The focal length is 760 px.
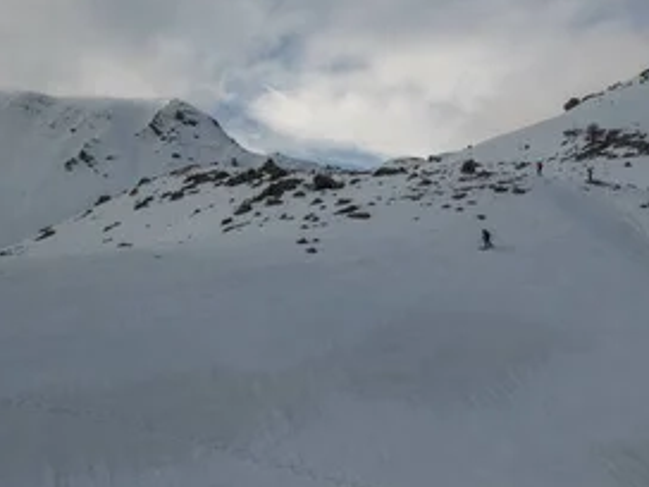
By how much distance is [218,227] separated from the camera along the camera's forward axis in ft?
167

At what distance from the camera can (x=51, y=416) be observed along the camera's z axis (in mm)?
21329

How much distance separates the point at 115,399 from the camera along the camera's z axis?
74.4 feet

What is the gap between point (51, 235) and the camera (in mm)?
67931

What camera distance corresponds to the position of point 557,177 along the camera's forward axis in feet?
181

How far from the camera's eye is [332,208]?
4706 cm

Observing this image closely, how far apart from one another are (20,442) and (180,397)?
4504mm

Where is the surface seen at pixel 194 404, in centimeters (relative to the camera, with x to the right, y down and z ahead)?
(-359, 463, 2332)

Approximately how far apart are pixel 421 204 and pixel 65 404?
28.0m

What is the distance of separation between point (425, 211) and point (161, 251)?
15737 millimetres

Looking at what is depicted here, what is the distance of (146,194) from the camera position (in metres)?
70.0

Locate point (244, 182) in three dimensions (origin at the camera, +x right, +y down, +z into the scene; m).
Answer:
(-5.84, -4.80, 60.76)

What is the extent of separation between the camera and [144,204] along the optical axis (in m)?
66.5

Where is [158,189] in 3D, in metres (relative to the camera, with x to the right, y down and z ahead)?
(-13.93, -4.81, 70.06)

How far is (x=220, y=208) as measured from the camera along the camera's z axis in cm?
5562
